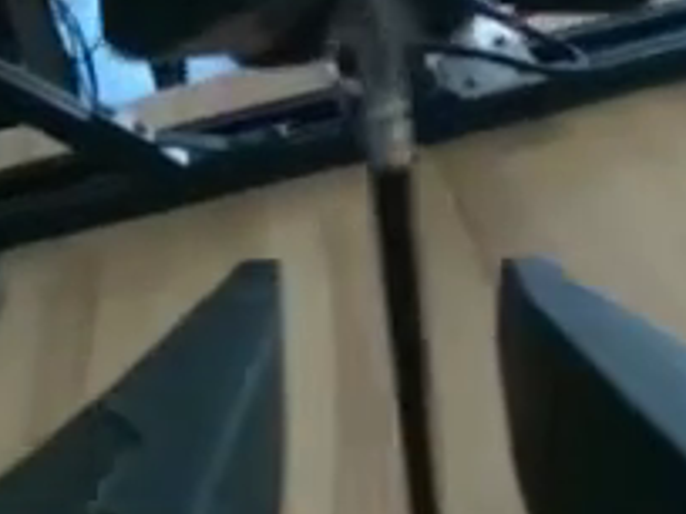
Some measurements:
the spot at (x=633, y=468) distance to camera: 7.7 centimeters
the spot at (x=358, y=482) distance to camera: 40.8 centimeters
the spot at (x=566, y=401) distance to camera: 8.8 centimeters
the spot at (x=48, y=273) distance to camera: 59.3 centimeters
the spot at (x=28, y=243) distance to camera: 62.6 centimeters
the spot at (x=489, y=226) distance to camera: 53.6 centimeters
